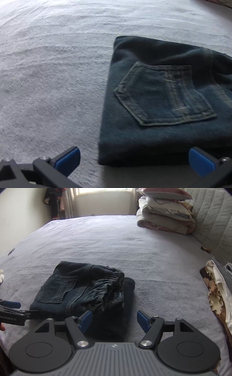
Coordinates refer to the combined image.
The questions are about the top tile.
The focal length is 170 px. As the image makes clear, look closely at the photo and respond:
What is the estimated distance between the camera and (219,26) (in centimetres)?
51.0

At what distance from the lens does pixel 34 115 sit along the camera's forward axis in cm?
22.9

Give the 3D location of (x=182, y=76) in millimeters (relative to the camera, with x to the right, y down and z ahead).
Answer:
(95, -26, 232)

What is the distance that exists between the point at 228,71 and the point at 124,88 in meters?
0.170

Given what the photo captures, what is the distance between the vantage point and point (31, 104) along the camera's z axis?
0.242 meters

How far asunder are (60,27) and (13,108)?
10.21 inches

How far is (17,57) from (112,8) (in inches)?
13.47

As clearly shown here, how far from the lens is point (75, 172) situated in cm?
17.9

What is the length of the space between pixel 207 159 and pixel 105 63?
0.252 m

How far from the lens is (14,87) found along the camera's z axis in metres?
0.264

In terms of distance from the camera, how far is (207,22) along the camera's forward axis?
51.6 cm

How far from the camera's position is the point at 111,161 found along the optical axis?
18.1 cm

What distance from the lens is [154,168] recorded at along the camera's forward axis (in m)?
0.184

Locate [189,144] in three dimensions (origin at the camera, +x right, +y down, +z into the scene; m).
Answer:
(0.072, 0.050, 0.151)

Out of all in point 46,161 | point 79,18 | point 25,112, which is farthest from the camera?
point 79,18

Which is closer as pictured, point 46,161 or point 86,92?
point 46,161

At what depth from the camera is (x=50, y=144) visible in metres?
0.201

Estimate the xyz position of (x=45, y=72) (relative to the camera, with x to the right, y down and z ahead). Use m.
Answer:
(-0.129, -0.041, 0.290)

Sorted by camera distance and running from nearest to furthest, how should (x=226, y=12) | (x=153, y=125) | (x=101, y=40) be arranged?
(x=153, y=125)
(x=101, y=40)
(x=226, y=12)

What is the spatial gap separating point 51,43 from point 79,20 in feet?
0.429

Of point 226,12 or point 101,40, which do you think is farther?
point 226,12

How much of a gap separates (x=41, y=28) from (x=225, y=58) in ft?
1.424
